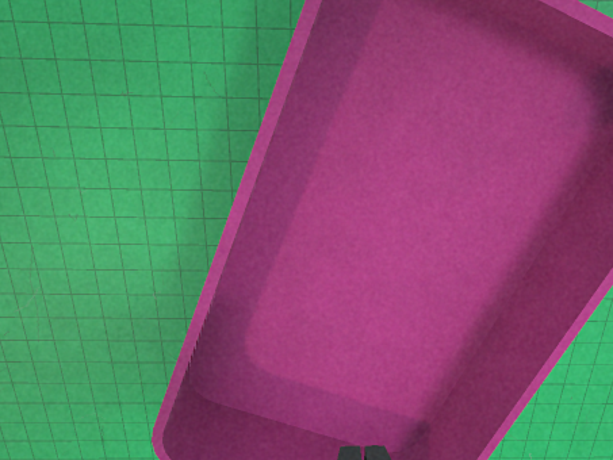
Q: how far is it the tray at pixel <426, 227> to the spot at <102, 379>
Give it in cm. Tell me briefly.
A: About 17.3 centimeters.
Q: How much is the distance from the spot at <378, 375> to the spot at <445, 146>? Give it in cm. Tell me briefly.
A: Somewhere around 11.5 centimeters.
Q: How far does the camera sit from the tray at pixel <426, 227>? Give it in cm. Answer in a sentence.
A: It's roughly 19.8 centimeters from the lens.
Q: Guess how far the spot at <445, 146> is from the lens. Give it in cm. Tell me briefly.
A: Maybe 18.5 centimeters.
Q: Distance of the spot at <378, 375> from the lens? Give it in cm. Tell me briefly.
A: Maybe 22.7 centimeters.
